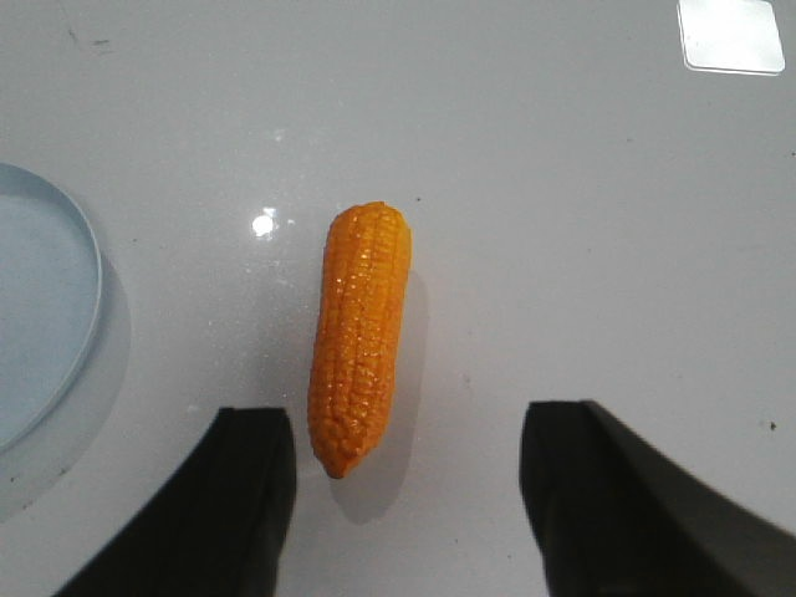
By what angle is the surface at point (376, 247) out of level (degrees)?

8

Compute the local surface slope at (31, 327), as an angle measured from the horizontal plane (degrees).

0

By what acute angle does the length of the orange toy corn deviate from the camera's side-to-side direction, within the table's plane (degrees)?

83

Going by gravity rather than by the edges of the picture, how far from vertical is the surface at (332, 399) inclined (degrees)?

74

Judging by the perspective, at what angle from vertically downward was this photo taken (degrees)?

24

